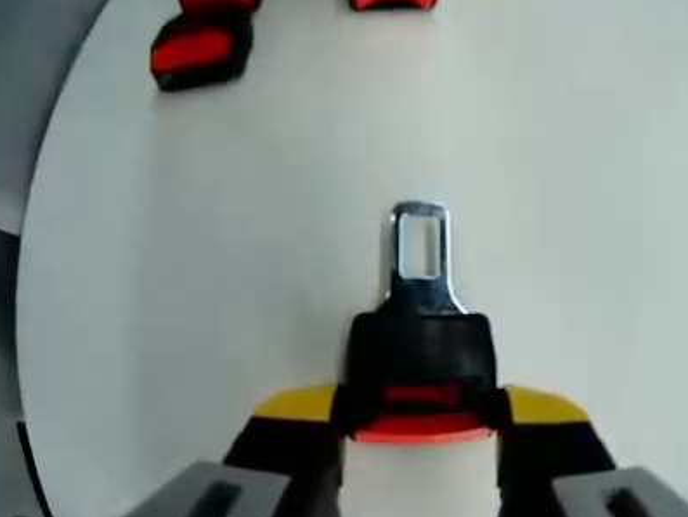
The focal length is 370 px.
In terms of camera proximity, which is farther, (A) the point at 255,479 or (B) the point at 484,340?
(B) the point at 484,340

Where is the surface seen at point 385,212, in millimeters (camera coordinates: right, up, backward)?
(17, 19, -149)

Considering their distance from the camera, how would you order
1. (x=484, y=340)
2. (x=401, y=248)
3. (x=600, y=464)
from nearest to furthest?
(x=600, y=464) < (x=484, y=340) < (x=401, y=248)

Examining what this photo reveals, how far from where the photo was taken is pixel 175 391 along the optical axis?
14.0 centimetres

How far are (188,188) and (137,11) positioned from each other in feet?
0.574

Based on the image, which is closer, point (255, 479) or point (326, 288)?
point (255, 479)

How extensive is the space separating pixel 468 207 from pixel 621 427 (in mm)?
128

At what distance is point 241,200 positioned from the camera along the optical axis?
0.155m

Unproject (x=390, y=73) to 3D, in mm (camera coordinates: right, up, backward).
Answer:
(21, 91, -163)

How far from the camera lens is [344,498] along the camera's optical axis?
0.127m

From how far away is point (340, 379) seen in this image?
0.137 metres

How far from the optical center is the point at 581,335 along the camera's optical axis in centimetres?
13.1

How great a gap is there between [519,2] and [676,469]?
298mm

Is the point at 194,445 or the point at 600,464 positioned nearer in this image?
the point at 600,464

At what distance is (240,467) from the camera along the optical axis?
0.226 feet

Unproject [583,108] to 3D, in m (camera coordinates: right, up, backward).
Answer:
(0.125, 0.079, -0.153)

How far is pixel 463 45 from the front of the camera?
0.542ft

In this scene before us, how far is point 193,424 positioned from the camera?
13.7 cm

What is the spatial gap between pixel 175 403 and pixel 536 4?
30.1cm

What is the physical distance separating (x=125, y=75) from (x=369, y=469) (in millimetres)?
249

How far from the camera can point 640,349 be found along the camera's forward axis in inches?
4.96

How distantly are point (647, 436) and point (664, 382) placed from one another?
2.9cm

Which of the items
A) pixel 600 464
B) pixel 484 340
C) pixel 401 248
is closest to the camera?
pixel 600 464
